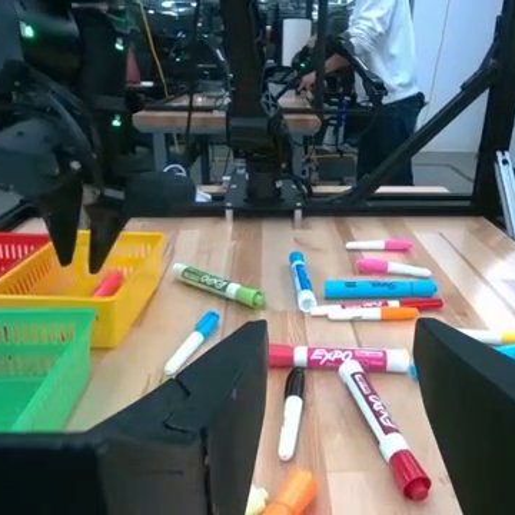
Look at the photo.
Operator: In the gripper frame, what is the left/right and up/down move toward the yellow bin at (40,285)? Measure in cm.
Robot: Left 26.4 centimetres and down 11.7 centimetres.
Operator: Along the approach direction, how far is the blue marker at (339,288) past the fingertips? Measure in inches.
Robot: 14.0 inches.
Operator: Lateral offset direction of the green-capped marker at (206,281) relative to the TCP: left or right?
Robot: Left.
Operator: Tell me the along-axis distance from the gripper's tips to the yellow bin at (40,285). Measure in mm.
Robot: 311 millimetres.
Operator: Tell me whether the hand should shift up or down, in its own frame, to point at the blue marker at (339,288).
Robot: Down.
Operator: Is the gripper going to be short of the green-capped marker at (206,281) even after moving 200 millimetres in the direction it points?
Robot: Yep.
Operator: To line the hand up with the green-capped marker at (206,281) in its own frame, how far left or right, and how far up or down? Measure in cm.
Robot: Left 11.5 centimetres and down 13.3 centimetres.
